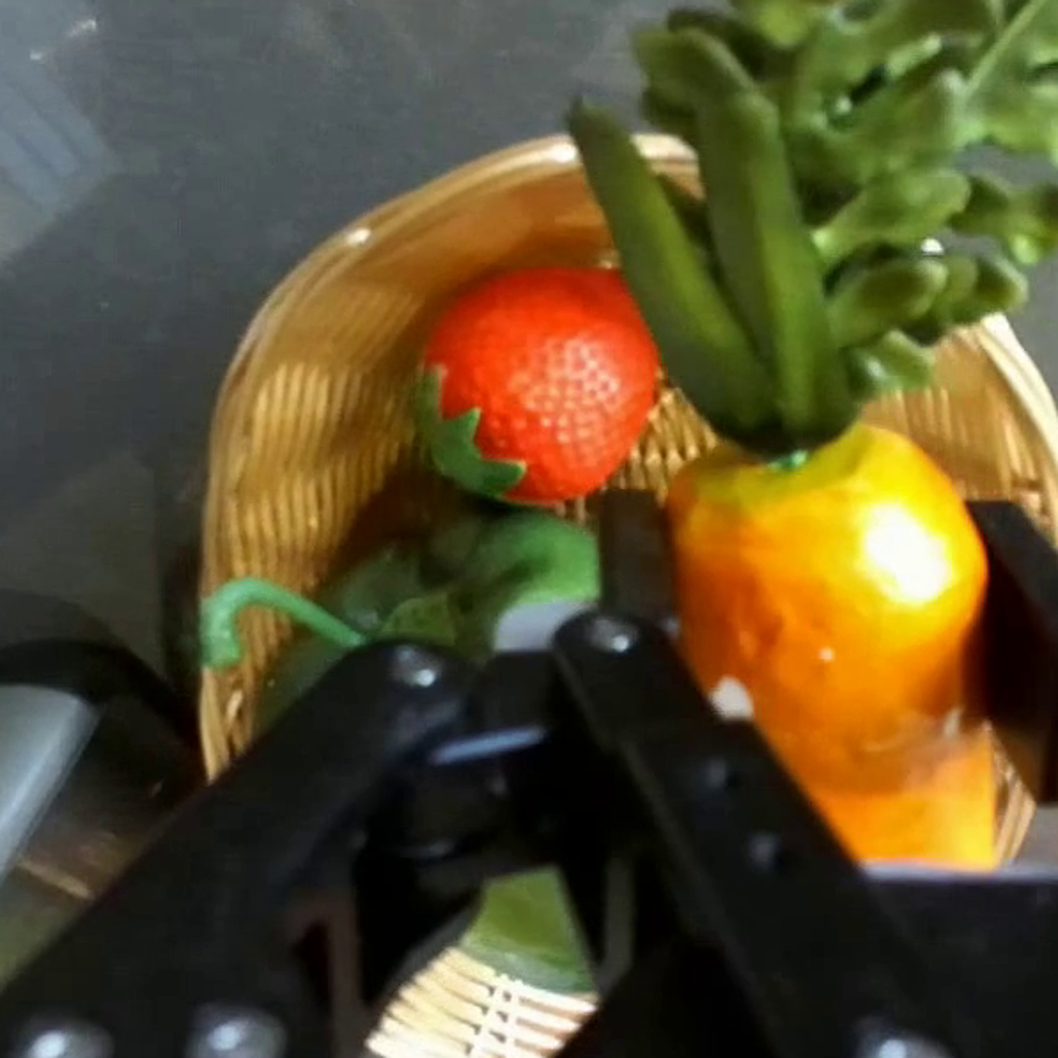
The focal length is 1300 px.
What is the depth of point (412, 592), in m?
0.256
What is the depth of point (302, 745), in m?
0.108
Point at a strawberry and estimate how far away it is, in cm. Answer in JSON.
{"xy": [550, 381], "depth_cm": 22.6}
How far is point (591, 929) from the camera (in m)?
0.116
